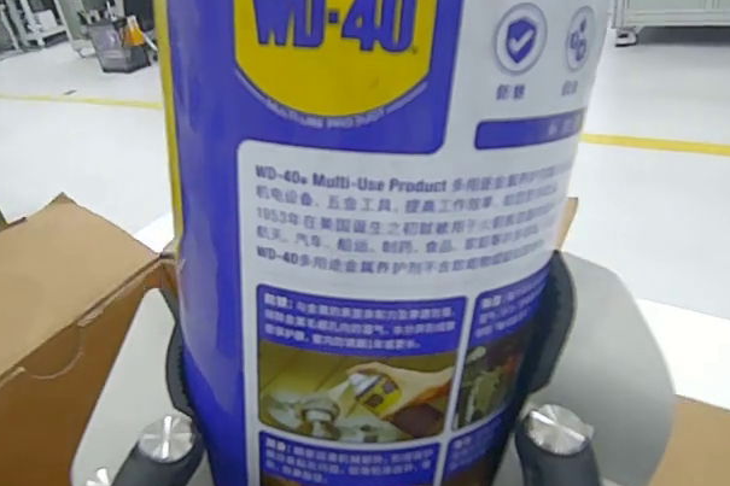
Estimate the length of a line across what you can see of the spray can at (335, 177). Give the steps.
Physical size ≈ 5.5 cm
Edges: (173, 177), (568, 177)
Size in pixels = 568 − 173 = 395 px
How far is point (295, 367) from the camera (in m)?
0.08
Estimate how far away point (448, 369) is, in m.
0.08
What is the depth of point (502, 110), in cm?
6.5
